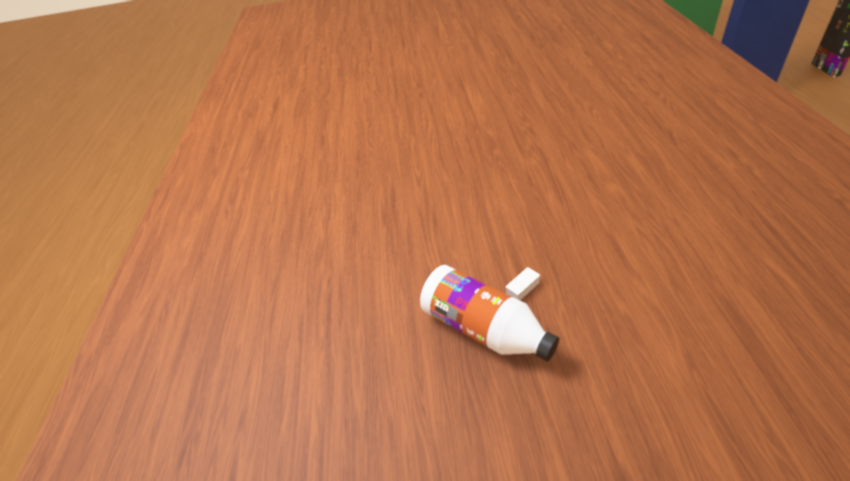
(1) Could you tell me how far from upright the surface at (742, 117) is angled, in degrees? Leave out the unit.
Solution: 90
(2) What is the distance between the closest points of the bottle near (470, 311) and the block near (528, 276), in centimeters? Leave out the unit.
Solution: 2.8
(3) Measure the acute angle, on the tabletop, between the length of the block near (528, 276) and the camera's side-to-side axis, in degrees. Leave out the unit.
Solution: 43
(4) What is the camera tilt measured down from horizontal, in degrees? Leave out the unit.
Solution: 44
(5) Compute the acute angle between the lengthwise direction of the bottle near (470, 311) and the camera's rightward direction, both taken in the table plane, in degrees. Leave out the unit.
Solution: 38
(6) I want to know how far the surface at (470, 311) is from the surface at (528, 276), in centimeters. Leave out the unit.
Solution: 12.0
